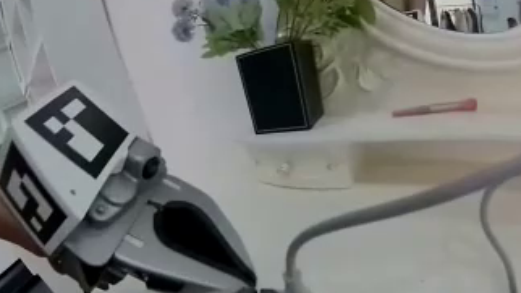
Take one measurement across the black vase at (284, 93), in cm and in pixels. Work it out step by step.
Real size ≈ 12.0 cm
Edges: (272, 45), (294, 132)
Size in pixels = √((294 − 272)² + (132 − 45)²) = 90 px
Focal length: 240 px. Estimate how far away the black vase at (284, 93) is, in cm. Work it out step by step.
Depth = focal length × real size ÷ size in pixels = 240 × 12.0 ÷ 90 = 32.0 cm
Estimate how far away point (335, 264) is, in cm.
23.0
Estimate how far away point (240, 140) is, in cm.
39.3
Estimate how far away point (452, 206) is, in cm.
24.8
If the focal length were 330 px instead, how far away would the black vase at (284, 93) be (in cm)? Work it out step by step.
Depth = focal length × real size ÷ size in pixels = 330 × 12.0 ÷ 90 = 44.0 cm
